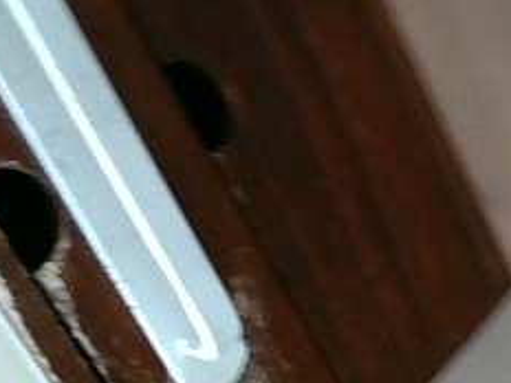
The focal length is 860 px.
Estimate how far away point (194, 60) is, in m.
0.349
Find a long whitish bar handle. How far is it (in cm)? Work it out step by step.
Pixel: (73, 146)
Edges: (39, 161), (123, 110)
Apparent size = sqrt((123 - 39)^2 + (161 - 110)^2) = 98 px
Real size: about 3.4 cm
Distance = focal length * real size / apparent size = 860 * 3.4 / 98 = 29.8 cm
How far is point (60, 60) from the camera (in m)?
0.294
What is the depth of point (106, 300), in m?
0.317
